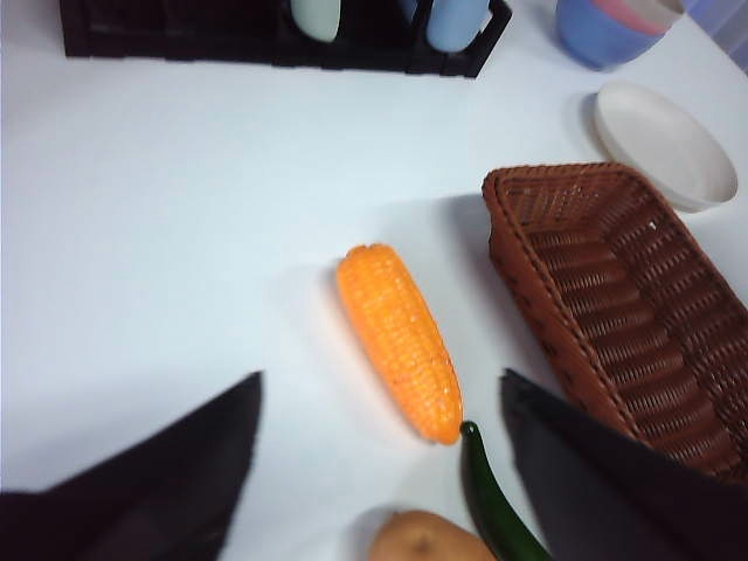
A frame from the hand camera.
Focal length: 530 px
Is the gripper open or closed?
The gripper is open.
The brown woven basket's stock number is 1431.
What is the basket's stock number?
The basket's stock number is 1431.
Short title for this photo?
Corn and basket on white table
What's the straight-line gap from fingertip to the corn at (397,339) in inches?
7.4 inches
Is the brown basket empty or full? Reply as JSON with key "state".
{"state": "empty"}
